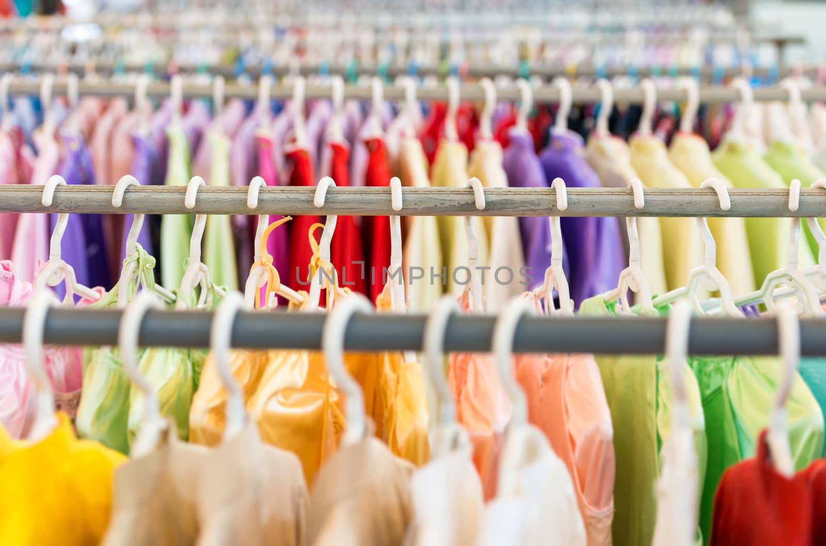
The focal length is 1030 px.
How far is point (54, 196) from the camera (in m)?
1.084
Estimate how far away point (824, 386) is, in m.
1.036
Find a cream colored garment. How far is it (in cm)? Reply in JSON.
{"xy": [419, 233], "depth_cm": 135.3}
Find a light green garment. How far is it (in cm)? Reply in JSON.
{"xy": [175, 222], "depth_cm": 138.5}
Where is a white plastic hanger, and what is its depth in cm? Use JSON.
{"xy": [784, 389], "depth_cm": 85.8}
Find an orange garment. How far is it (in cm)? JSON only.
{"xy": [479, 407], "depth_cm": 105.9}
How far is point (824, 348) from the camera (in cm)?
86.7
